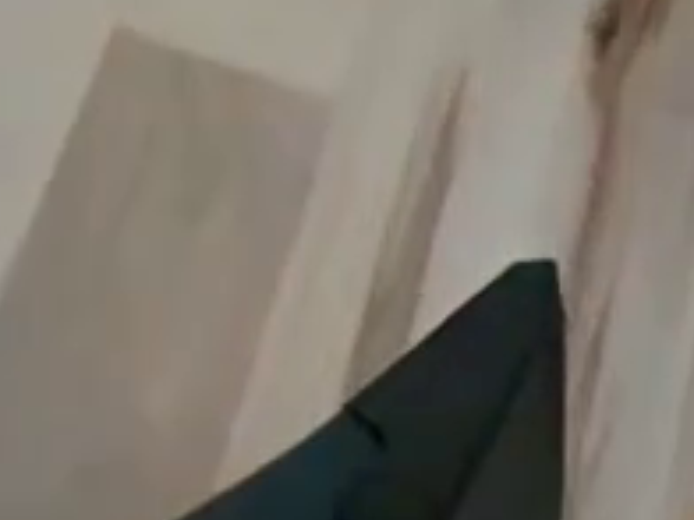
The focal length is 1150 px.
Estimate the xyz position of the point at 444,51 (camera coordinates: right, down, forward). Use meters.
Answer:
(0.020, -0.043, 0.238)

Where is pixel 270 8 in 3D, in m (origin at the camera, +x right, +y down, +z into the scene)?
(-0.015, -0.050, 0.235)

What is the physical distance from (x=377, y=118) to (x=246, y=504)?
171 mm

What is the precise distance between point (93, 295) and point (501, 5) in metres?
0.098

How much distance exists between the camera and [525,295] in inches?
3.75

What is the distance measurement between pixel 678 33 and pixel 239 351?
0.115 metres

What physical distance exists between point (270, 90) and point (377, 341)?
0.175 feet

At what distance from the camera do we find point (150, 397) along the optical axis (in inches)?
8.61

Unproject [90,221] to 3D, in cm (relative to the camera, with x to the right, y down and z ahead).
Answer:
(-4.4, -0.8, 22.3)

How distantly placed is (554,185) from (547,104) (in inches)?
0.70

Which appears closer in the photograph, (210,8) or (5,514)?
(5,514)

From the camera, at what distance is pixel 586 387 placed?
22.8 centimetres

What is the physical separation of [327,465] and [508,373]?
0.054 ft

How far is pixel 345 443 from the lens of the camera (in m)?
0.073

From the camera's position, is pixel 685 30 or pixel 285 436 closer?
pixel 285 436

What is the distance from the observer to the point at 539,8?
0.794 ft

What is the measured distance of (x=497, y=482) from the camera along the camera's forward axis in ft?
0.240

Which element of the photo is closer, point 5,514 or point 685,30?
point 5,514

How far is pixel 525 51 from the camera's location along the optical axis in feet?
0.787

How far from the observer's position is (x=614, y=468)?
225 millimetres

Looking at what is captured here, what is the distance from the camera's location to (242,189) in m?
0.227
